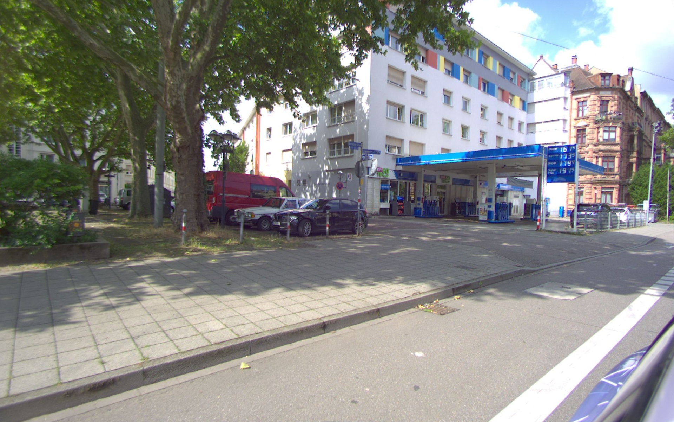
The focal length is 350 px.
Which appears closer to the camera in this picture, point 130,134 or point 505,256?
point 505,256

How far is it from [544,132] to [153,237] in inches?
1962

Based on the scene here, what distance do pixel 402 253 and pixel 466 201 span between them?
28828mm

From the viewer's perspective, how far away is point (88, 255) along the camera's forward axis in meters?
6.91

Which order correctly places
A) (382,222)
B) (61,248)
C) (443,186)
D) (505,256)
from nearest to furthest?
(61,248) < (505,256) < (382,222) < (443,186)

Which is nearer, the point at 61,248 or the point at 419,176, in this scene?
the point at 61,248

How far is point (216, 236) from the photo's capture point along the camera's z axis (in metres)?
10.7

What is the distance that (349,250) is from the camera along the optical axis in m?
9.65

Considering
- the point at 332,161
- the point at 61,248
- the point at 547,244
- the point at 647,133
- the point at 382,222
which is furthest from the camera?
the point at 647,133

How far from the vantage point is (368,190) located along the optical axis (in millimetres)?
27533

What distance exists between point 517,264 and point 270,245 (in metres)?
6.61

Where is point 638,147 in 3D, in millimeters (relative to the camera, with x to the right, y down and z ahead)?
(40322, -7483, 46017)

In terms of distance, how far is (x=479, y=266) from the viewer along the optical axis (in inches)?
324

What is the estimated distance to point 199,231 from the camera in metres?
10.8

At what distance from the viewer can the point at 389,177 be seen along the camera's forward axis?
29053 mm

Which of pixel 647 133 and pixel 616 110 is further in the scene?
pixel 647 133

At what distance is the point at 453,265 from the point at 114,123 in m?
31.5

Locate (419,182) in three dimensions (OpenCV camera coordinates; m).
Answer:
(7.73, -2.09, 30.93)

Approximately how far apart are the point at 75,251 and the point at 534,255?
1167cm

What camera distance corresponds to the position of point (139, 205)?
16.8 m

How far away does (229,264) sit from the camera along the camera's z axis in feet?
23.1

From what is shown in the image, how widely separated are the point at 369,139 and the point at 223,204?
576 inches

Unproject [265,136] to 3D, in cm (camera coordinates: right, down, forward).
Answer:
(-789, -803, 4123)
